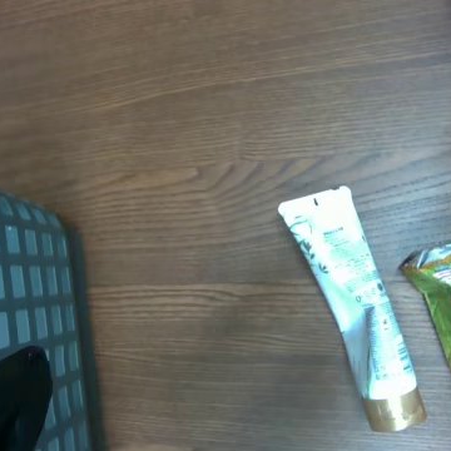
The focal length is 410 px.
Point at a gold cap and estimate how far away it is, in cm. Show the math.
Location: (396, 414)
Opposite edges: (368, 418), (423, 406)
Apparent size = √((423 - 368)² + (418 - 406)²) = 56 px
Physical size ≈ 4.5 cm
Distance = focal length × physical size / apparent size = 410 × 4.5 / 56 = 32.9 cm
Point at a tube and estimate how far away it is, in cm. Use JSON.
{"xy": [321, 217], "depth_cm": 37.4}
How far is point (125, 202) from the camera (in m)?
0.449
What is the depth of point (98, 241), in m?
0.451
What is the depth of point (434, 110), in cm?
39.0
